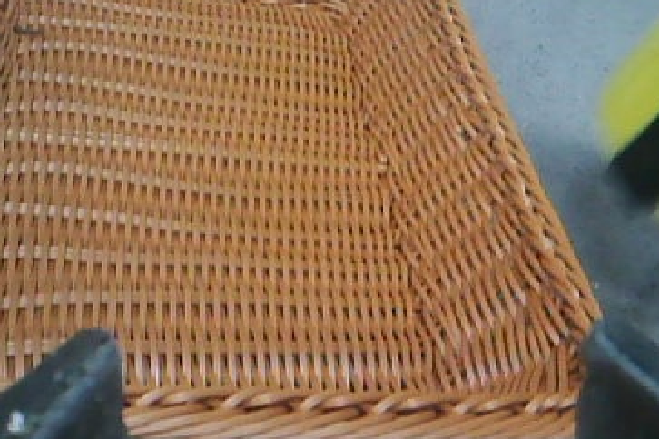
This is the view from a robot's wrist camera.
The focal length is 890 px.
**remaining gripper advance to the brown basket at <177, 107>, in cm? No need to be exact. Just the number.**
30

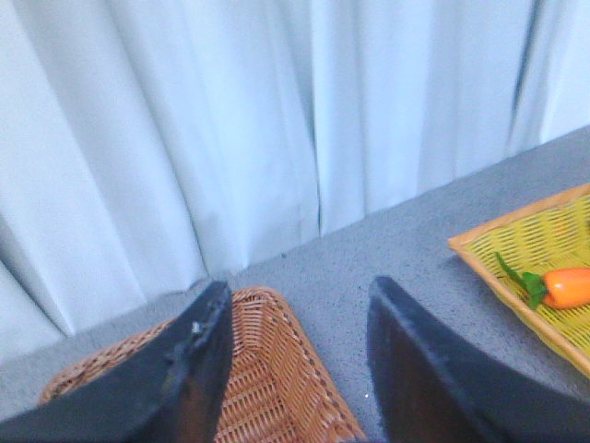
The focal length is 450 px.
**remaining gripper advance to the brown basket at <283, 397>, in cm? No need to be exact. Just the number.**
24

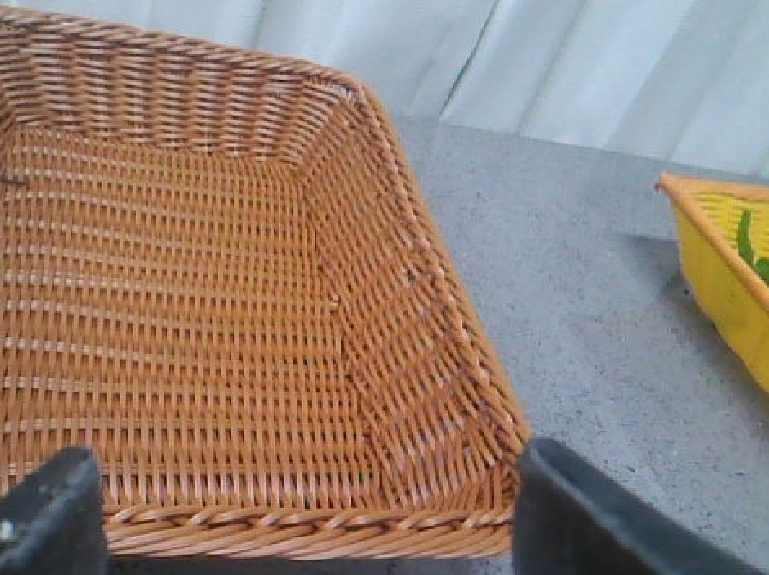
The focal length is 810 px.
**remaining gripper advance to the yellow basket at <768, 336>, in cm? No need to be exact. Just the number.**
31

